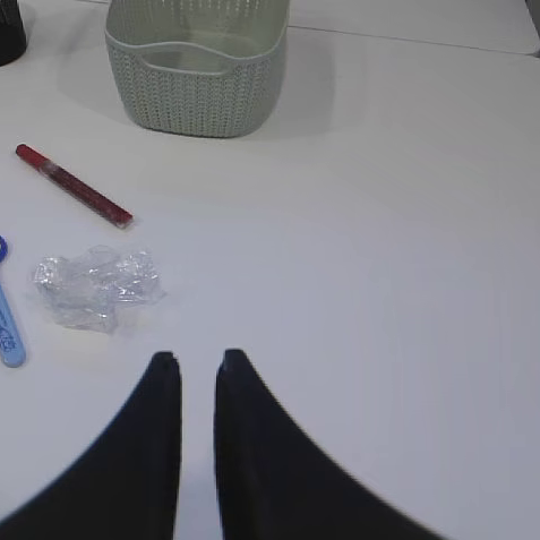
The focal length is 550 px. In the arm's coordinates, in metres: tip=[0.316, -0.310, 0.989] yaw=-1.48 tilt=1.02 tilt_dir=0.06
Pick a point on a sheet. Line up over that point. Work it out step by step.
Sheet: pixel (97, 285)
Where the gripper would land: (171, 525)
Offset right in the picture ≈ -0.054 m
Offset up in the picture ≈ 0.164 m
Picture right, in the arm's axes = (cos(yaw), sin(yaw)) = (cos(-1.48), sin(-1.48)) = (0.091, -0.996)
Picture up, in the arm's axes = (-sin(yaw), cos(yaw)) = (0.996, 0.091)
Move = offset right × picture right + offset up × picture up = -0.054 × (0.091, -0.996) + 0.164 × (0.996, 0.091) = (0.158, 0.069) m
New position = tip + move = (0.316, -0.310) + (0.158, 0.069) = (0.474, -0.241) m
Distance to move = √(0.158² + 0.069²) = 0.172 m
Lined up before moving (within 0.02 m)? 0.172 ≥ 0.02, so no
